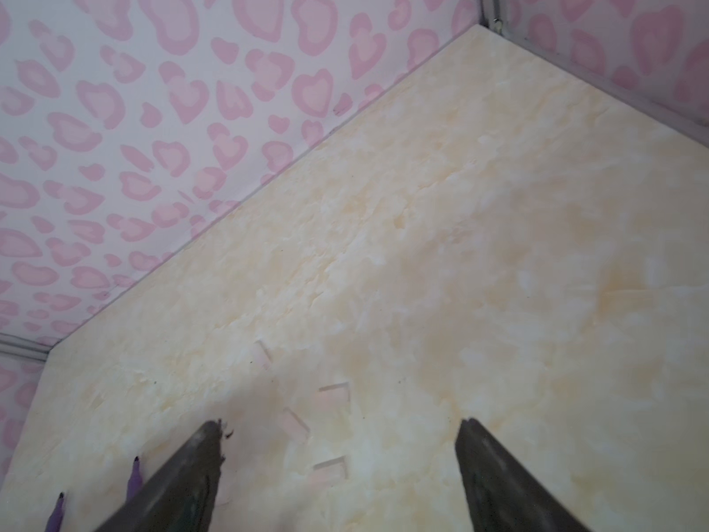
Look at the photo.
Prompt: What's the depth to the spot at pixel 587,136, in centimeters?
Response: 31.2 cm

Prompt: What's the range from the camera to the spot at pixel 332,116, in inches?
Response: 21.4 in

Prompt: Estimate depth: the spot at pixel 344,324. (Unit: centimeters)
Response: 34.3 cm

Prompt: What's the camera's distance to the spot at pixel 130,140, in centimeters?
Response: 47.0 cm

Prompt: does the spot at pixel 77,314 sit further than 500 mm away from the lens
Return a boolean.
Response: true

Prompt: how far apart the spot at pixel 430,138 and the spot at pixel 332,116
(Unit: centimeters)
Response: 21.9 cm

